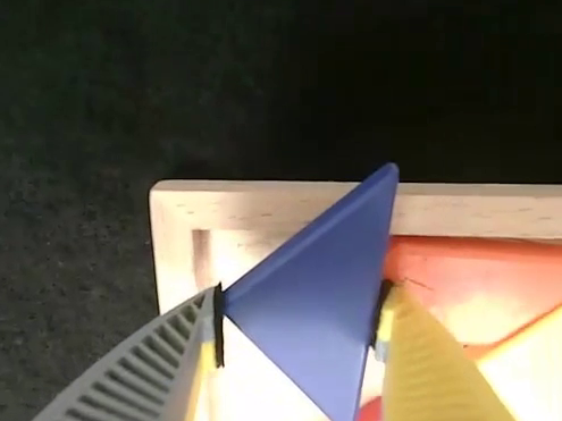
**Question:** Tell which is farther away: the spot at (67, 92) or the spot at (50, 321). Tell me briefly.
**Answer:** The spot at (50, 321), I'd say.

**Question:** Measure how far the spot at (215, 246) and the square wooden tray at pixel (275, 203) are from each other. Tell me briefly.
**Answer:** That's roughly 21 millimetres.

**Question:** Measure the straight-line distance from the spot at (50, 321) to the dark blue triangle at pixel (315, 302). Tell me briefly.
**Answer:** Looks like 79 millimetres.

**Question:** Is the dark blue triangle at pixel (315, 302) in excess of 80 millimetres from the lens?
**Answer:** yes

